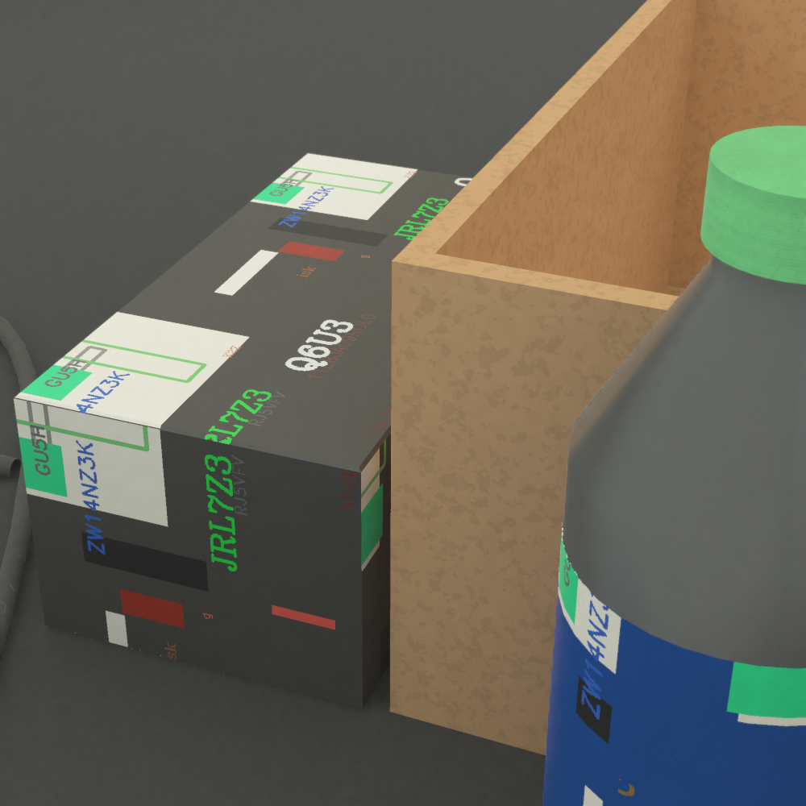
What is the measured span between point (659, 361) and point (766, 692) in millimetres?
53

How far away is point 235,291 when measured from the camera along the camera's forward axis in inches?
16.30

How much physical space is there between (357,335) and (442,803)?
0.119m

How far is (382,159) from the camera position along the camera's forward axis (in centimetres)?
68.9

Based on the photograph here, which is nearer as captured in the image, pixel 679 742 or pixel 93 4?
pixel 679 742

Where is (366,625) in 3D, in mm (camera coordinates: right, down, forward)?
(-9, 52, 363)

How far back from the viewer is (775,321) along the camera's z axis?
0.225 metres

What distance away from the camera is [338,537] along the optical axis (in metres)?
0.349

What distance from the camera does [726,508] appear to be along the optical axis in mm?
226

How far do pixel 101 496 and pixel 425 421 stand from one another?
9.0 cm

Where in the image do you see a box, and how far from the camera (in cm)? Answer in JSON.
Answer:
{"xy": [238, 442], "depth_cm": 34.8}

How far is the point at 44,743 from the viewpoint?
0.362 metres

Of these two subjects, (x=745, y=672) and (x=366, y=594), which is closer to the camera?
(x=745, y=672)

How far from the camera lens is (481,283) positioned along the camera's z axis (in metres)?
0.307

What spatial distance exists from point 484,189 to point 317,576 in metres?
0.097

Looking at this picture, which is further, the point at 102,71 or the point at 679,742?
the point at 102,71

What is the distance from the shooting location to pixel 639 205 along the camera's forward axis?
0.497 m

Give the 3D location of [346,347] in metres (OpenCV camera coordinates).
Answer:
(-0.014, -0.014, 0.387)
